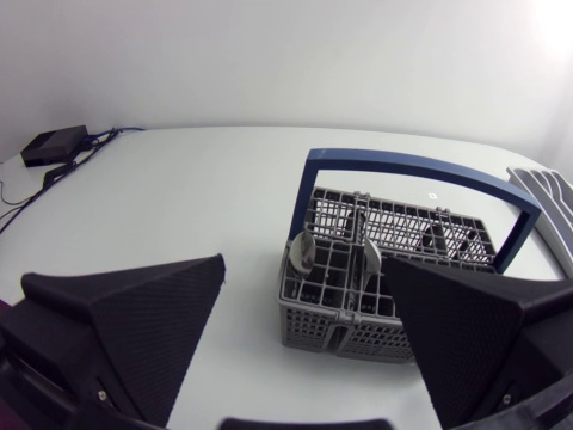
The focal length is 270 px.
The estimated depth of the spot at (x=369, y=190) from the camera is 19 inches.
In this image, the depth of the spot at (x=188, y=257) is roughly 15 inches.
Checking the spot at (x=257, y=288) against the spot at (x=350, y=280), the one with less depth is the spot at (x=350, y=280).
The distance from the camera to the spot at (x=258, y=332) exceeds that to the spot at (x=299, y=200) by 3 inches.
